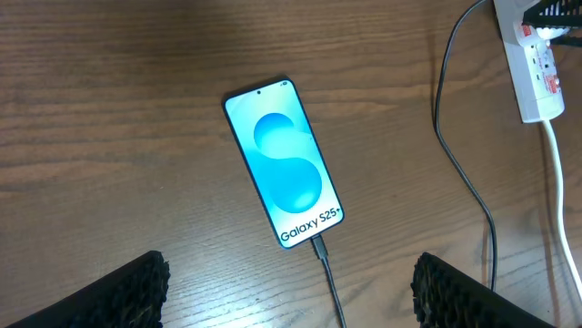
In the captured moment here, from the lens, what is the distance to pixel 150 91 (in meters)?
0.263

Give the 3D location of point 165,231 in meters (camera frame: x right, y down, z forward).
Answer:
(-0.114, 0.060, 0.261)

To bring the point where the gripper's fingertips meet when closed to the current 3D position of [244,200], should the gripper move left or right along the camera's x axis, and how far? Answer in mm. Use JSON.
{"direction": "left", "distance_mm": 46}

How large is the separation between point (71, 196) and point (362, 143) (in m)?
0.279

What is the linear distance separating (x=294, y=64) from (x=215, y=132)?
0.356ft

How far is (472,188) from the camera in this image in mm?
377

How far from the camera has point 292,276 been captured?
0.297 metres

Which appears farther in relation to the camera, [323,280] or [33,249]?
[323,280]

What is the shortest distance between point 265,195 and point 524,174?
0.373 metres

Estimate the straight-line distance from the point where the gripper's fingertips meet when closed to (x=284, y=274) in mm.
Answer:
213

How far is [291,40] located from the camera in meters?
0.308

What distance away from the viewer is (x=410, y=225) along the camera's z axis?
34.5cm

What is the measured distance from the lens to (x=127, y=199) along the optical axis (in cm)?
25.3

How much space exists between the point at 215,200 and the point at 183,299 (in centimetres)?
9.1

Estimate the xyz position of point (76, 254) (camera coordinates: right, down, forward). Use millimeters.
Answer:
(-177, 74, 239)

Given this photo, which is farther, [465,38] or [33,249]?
[465,38]

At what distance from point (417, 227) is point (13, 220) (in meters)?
0.386

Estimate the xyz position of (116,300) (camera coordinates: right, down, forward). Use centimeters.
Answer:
(-4.2, 3.2, 7.0)

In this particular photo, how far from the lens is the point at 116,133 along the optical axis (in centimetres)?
25.3

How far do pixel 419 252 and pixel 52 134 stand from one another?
0.385 metres

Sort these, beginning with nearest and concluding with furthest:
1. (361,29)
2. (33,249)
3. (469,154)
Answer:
(33,249), (361,29), (469,154)

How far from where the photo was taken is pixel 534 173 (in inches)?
16.45

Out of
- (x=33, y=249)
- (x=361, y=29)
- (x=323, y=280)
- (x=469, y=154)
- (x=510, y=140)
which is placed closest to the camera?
(x=33, y=249)

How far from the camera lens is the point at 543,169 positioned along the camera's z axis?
1.390 feet

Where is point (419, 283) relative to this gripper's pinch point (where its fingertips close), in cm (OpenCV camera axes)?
(4.1, 0.4, -0.2)

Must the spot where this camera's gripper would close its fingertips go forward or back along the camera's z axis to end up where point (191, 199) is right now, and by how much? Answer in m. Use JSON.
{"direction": "forward", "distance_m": 0.175}

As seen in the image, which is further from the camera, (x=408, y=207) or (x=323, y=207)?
(x=408, y=207)
